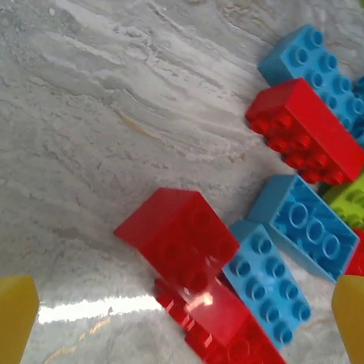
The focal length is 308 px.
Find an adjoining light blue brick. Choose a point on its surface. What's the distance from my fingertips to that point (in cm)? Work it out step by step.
Where the fingertips would meet: pixel (183, 292), depth ≈ 9.3 cm
Adjoining light blue brick: pixel (267, 289), depth ≈ 15.4 cm
Ahead = object depth - fingertip depth = 15.4 - 9.3 = 6.1 cm
Right of the fingertips ≈ 4.3 cm
Down from the fingertips ≈ 2.2 cm
Straight-line distance = sqrt(ahead^2 + right^2 + down^2) = sqrt(6.1^2 + 4.3^2 + 2.2^2) = 7.8 cm
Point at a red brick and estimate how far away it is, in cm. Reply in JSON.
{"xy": [177, 233], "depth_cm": 11.3}
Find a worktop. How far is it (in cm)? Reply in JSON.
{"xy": [42, 105], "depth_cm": 12.8}
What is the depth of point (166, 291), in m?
0.140
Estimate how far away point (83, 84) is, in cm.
13.5
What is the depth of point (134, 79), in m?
0.145
